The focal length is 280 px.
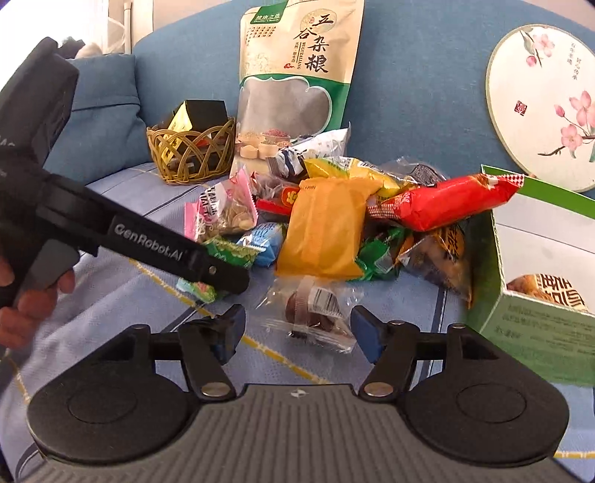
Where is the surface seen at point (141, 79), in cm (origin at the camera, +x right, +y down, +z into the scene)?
(-38.5, -39.4, 50.4)

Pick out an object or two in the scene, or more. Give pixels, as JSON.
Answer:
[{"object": "clear packet", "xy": [316, 308]}]

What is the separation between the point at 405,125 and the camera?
299 millimetres

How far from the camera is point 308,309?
136 millimetres

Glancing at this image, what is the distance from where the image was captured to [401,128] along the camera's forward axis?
303mm

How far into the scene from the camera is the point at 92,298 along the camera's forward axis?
0.586ft

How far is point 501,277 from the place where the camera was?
117mm

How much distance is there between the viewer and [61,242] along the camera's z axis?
104 millimetres

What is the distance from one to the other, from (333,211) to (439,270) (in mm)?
92

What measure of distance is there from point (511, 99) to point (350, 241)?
0.840 ft

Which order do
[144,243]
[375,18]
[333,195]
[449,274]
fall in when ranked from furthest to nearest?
[375,18], [333,195], [449,274], [144,243]

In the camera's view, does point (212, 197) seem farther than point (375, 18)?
No

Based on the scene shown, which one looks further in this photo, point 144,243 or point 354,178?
point 354,178

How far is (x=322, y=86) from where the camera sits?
0.949ft

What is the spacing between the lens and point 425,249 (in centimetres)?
18.8

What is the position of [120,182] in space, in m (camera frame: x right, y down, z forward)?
(-0.309, -0.104, 0.397)

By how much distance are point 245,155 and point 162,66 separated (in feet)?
1.27

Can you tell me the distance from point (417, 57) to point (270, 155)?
0.23 m
